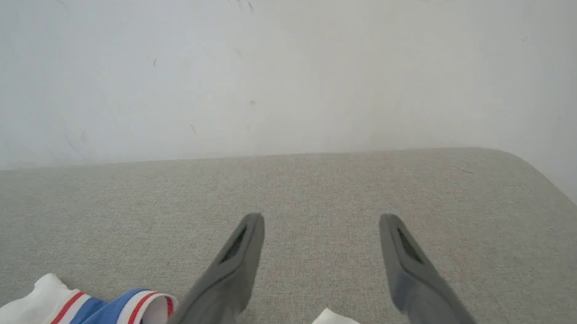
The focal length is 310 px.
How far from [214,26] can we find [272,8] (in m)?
0.097

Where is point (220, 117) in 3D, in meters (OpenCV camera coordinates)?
(-0.128, -0.083, 0.605)

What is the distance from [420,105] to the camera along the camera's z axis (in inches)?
21.71

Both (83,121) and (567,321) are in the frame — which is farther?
(83,121)

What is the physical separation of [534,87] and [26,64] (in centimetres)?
90.7

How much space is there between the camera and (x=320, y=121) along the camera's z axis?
1.938 feet

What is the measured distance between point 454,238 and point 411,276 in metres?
0.259

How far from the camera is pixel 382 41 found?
50.1 cm

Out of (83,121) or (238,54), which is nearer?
(238,54)

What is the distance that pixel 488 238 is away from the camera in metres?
0.288

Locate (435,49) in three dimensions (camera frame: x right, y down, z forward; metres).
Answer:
(0.244, -0.188, 0.499)

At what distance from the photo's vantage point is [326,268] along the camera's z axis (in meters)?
0.269

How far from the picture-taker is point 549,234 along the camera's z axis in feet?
0.945

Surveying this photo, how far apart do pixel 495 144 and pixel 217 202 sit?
0.545 metres

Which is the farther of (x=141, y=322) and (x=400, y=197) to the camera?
(x=400, y=197)

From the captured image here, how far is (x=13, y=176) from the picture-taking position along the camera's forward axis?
51.9cm

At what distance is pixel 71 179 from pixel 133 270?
262 mm

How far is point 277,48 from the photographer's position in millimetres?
526

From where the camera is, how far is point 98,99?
1.998 feet

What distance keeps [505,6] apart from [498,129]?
0.726ft

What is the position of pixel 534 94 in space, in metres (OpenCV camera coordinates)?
(0.449, -0.127, 0.517)

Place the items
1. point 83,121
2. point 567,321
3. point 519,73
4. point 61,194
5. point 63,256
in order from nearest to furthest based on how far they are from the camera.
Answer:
1. point 567,321
2. point 63,256
3. point 61,194
4. point 519,73
5. point 83,121

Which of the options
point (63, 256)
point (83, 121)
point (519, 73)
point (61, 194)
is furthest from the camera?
point (83, 121)
